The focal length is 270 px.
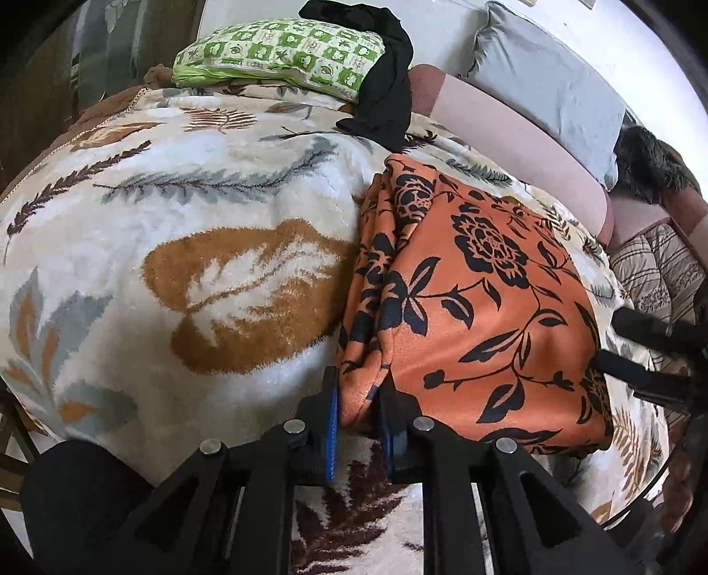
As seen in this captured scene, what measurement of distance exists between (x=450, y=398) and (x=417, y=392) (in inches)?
0.61

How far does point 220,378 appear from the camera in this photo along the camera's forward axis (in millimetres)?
114

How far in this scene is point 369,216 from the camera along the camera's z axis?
0.193 meters

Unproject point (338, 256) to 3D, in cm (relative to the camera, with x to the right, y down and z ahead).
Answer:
(-1.0, -3.3, 18.6)

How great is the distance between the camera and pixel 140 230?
5.61 inches

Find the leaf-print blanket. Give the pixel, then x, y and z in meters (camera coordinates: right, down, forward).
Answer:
(213,283), at (-0.080, -0.012, 0.141)

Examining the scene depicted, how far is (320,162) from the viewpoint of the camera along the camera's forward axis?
0.224 metres

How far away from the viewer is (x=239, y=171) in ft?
0.727

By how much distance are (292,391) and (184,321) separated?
68 mm

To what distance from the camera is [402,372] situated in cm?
11.2

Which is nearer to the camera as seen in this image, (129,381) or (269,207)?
(129,381)

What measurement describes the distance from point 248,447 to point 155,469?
6.8cm

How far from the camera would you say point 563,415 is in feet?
0.353

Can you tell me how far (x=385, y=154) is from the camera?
1.170ft

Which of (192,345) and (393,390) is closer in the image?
(393,390)

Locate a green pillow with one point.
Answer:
(279,53)

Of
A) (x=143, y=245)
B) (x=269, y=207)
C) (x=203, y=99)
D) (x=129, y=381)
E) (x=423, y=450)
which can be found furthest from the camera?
(x=203, y=99)

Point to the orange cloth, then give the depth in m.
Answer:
[482, 310], 0.136 m

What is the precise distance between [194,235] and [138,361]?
93 mm

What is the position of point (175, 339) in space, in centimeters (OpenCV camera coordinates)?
(-8.9, 1.8, 11.5)
